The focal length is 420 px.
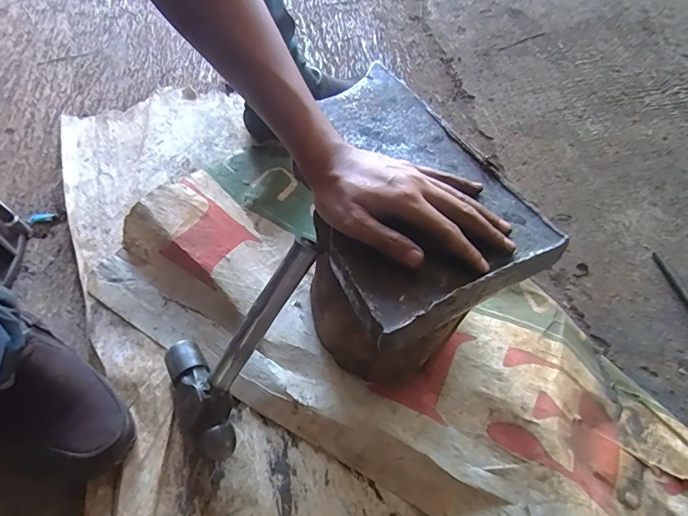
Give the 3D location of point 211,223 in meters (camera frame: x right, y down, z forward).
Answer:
(-0.184, -0.048, 0.586)

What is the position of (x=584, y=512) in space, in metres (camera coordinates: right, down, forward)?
(0.228, 0.241, 0.401)

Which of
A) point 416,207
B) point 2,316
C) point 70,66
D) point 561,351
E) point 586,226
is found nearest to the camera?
point 416,207

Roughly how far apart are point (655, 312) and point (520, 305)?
0.19 m

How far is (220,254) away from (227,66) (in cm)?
26.6

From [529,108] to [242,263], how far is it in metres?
0.61

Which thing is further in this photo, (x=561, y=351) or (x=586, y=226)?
(x=586, y=226)

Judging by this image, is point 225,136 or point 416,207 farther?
point 225,136

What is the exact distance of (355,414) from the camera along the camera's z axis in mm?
475

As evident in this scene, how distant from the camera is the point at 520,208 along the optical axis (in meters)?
0.38

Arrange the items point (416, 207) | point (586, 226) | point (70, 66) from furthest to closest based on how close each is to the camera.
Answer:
point (70, 66) > point (586, 226) > point (416, 207)

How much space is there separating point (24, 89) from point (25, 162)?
17.8 centimetres

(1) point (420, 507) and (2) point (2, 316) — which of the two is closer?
(2) point (2, 316)

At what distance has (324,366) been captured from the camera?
1.718 feet

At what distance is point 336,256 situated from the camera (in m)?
0.35

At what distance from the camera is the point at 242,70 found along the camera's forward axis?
0.35 meters

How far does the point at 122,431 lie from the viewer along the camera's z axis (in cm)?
43.3

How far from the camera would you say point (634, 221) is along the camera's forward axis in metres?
0.65

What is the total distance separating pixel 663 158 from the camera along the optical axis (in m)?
0.71

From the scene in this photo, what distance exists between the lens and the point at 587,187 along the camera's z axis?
693mm

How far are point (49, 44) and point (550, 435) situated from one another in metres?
1.05

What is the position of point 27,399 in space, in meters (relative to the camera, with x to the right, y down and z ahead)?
(-0.323, 0.145, 0.431)

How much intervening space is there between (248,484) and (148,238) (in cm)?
33.2
